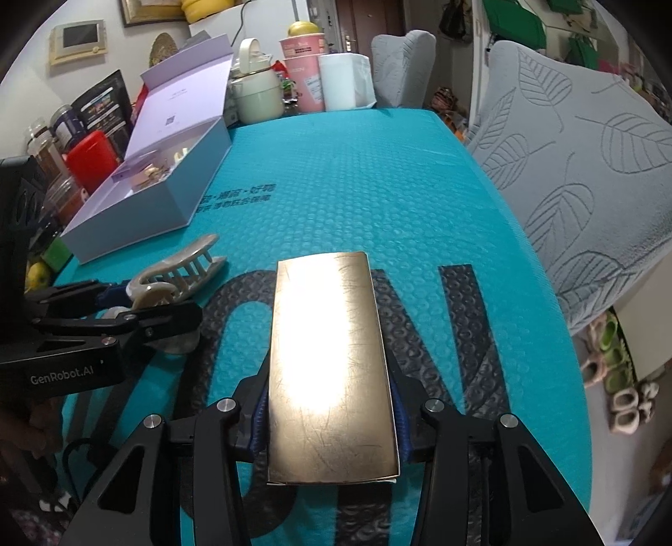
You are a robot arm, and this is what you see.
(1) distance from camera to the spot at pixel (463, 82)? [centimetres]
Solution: 141.0 cm
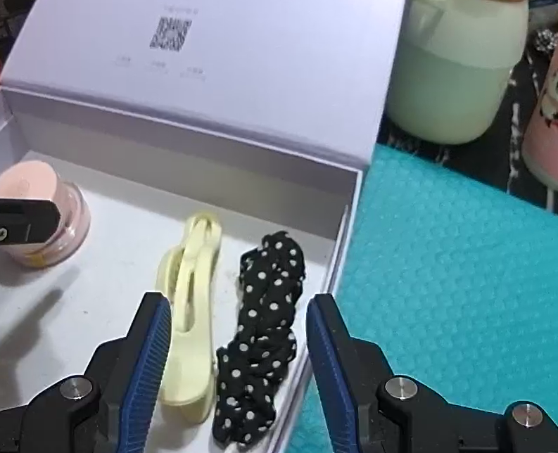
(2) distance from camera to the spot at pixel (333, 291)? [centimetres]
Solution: 15.2 cm
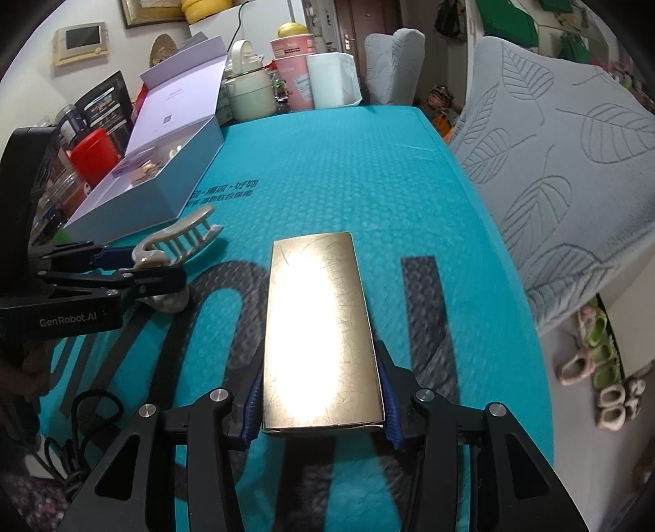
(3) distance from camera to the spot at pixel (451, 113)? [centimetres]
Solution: 146.3 cm
